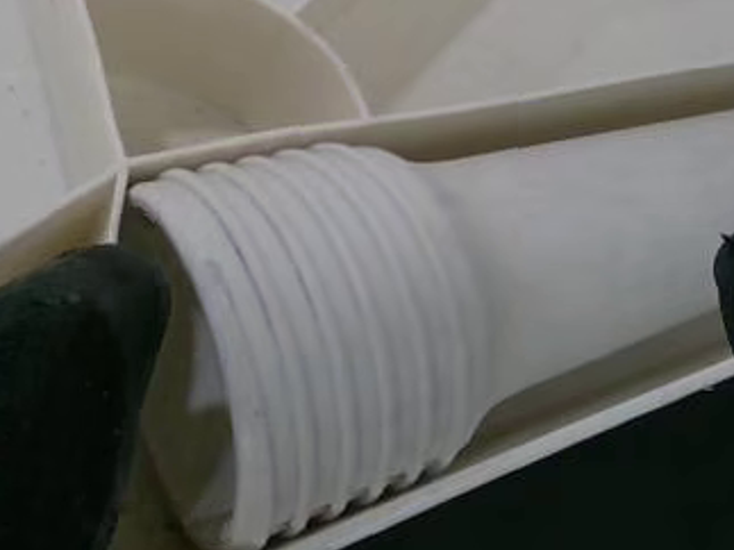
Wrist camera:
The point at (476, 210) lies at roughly 12.2 cm from the camera.
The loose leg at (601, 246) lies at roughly 13.2 cm from the camera.
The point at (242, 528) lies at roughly 10.6 cm from the camera.
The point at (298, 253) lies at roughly 10.6 cm from the camera.
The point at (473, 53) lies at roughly 17.2 cm from the camera.
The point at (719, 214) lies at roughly 14.4 cm from the camera.
